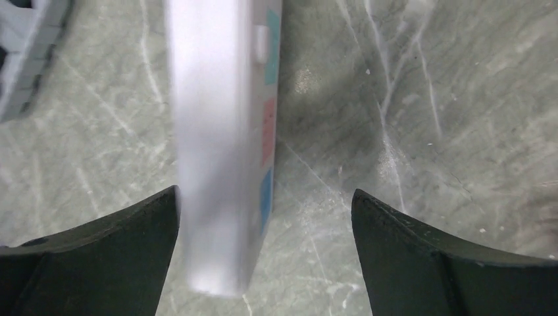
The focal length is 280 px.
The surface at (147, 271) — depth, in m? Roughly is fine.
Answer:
0.11 m
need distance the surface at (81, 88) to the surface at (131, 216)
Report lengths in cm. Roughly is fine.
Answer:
16 cm
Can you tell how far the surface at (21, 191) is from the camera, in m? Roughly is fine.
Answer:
0.24 m
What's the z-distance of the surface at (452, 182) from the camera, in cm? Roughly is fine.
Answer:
18 cm
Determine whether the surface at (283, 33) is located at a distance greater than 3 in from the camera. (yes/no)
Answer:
yes
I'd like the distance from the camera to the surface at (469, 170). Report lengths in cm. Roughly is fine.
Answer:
17 cm
